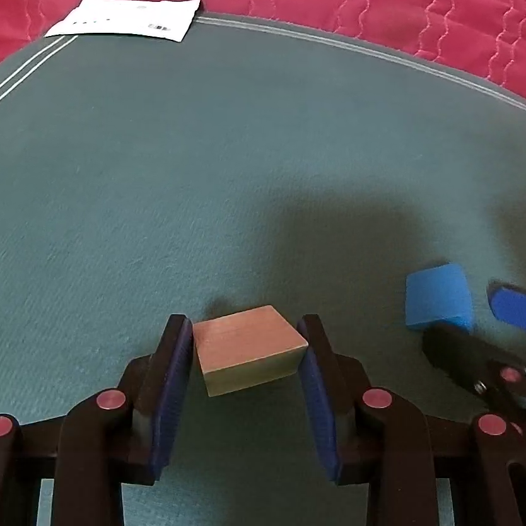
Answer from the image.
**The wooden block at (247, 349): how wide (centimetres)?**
3.2 cm.

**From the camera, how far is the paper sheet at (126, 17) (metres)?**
0.350 m.

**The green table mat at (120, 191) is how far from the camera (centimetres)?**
19.5 cm.

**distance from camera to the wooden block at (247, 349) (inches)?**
4.4 in.

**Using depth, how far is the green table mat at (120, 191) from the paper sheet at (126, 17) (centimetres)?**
25.8 cm.

